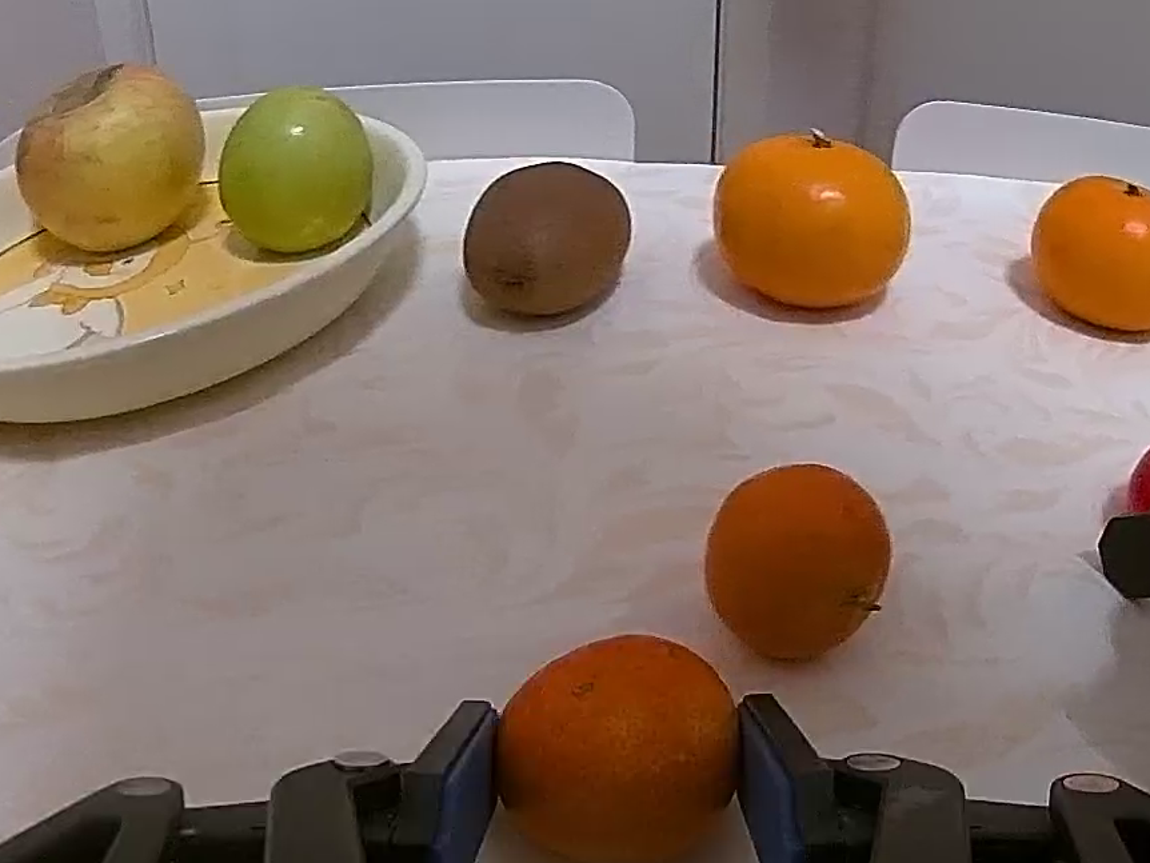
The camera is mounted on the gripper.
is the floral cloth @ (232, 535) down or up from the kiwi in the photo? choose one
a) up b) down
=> b)
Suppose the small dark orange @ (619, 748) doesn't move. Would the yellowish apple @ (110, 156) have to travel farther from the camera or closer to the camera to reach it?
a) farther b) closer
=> b)
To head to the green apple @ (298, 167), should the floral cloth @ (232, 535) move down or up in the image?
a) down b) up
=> b)
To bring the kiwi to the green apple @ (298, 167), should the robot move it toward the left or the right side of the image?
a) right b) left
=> b)
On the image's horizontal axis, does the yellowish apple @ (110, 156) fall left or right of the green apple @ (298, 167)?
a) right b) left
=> b)
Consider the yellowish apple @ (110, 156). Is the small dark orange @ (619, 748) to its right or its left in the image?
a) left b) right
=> b)
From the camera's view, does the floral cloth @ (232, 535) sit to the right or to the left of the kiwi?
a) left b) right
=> a)
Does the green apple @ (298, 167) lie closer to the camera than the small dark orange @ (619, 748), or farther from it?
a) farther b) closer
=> a)
